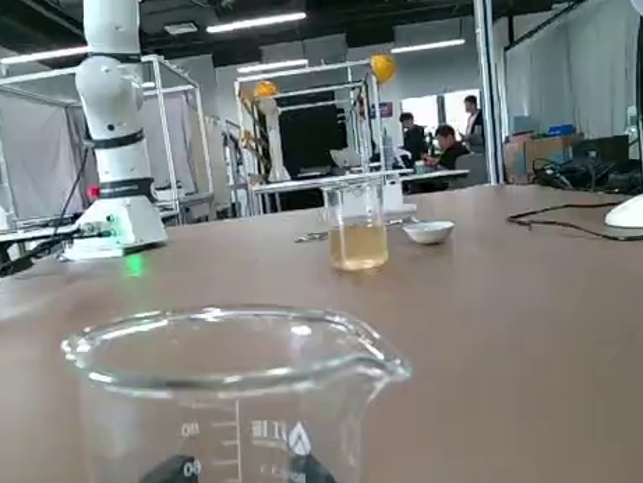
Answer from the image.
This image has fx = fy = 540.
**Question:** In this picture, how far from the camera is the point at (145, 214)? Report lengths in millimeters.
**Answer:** 1133

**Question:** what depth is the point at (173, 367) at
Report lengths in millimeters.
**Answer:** 148

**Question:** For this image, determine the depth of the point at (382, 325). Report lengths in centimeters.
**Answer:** 40.7

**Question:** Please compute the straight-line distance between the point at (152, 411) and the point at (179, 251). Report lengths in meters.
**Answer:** 0.953

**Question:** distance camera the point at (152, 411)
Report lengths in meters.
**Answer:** 0.105

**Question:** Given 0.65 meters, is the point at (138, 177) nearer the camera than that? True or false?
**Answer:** False.

